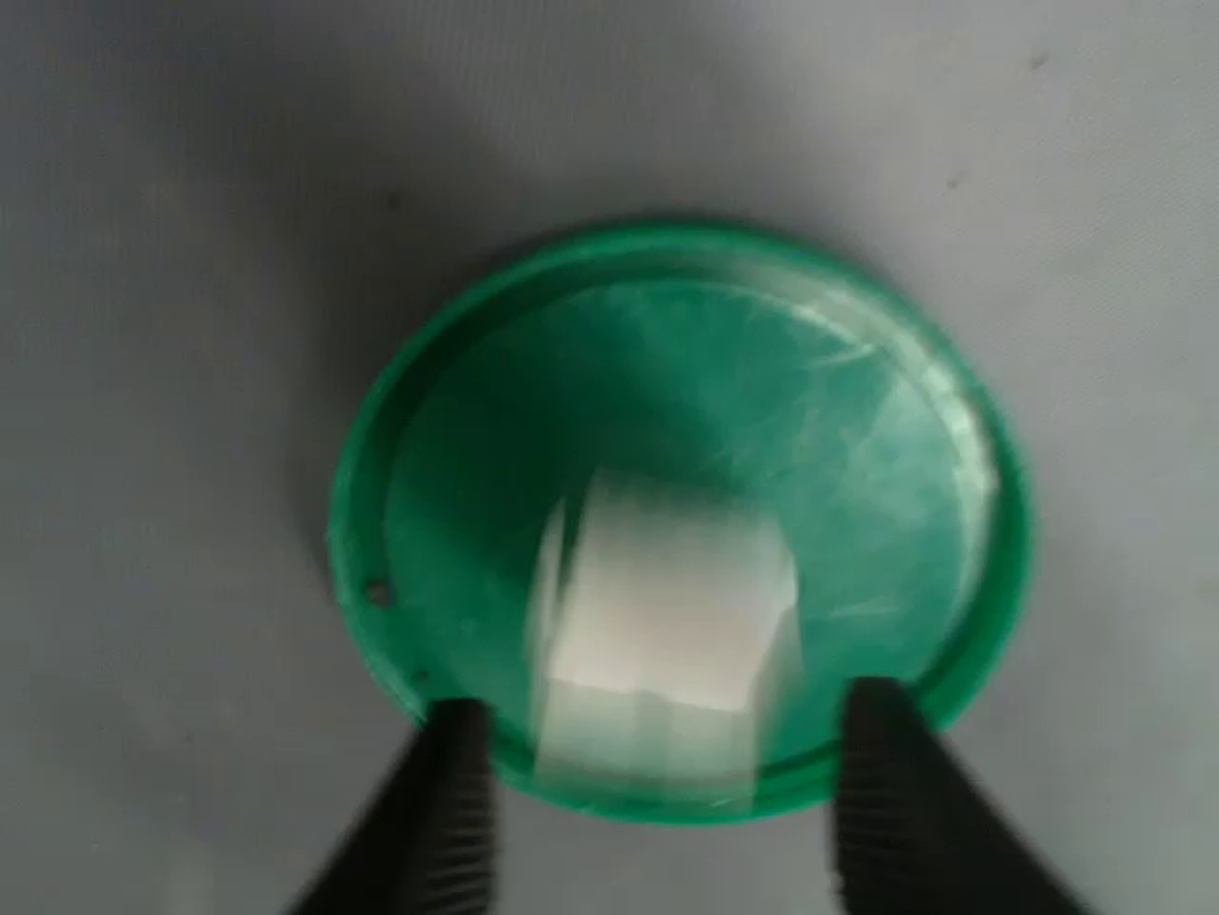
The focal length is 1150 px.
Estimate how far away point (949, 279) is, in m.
0.132
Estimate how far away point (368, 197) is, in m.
0.128
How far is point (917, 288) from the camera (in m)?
0.132
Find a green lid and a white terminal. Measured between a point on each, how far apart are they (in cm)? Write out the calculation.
Green lid: at (762, 365), depth ≈ 13.3 cm
White terminal: at (669, 618), depth ≈ 13.9 cm
Offset in the image plane ≈ 3.2 cm
Depth offset = 13.9 − 13.3 = 0.6 cm
Straight-line distance = √(offset in the image plane² + depth offset²) = √(3.2² + 0.6²) = 3.3 cm
